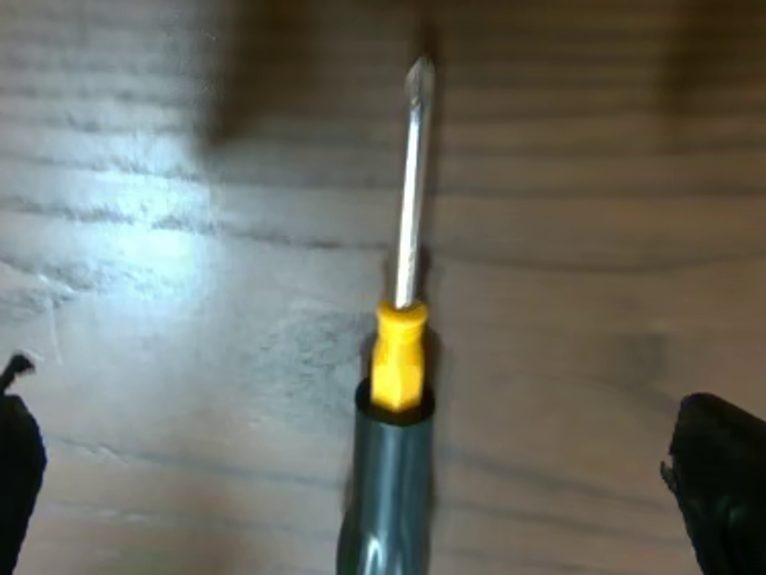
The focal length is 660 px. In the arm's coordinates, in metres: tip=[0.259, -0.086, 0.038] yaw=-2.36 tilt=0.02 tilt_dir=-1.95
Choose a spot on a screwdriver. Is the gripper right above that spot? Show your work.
Screwdriver: at (385, 523)
Spot straight below the gripper: (347, 271)
Error right in the image ≈ 0.009 m
Error up in the image ≈ -0.057 m
Image right, in the arm's axes = (cos(yaw), sin(yaw)) = (cos(-2.36), sin(-2.36)) = (-0.710, -0.704)
Image up, in the arm's axes = (-sin(yaw), cos(yaw)) = (0.704, -0.710)
Move = error right · image right + error up · image up = 0.009 · (-0.710, -0.704) + (-0.057) · (0.704, -0.710) = (-0.047, 0.034) m
Target = tip + move = (0.259, -0.086) + (-0.047, 0.034) = (0.212, -0.052) m
Length of the move = √((-0.047)² + 0.034²) = 0.058 m
Lined up (within 0.02 m)? 0.058 ≥ 0.02, so no
